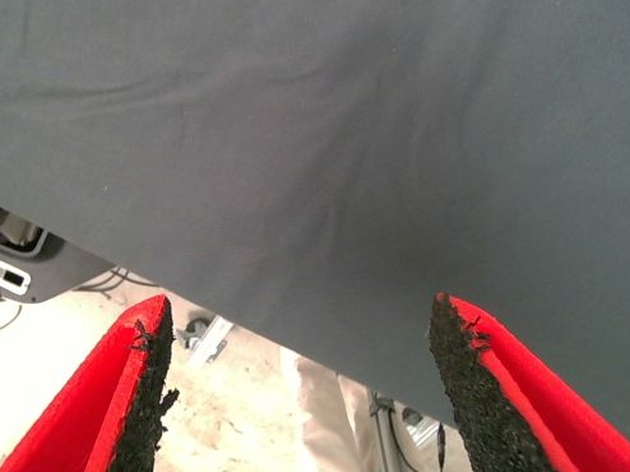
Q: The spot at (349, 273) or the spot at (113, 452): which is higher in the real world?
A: The spot at (113, 452) is higher.
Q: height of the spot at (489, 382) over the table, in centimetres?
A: Its height is 16.0cm.
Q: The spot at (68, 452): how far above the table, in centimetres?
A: It's 17.4cm up.
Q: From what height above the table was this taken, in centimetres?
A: It's 21.4cm up.
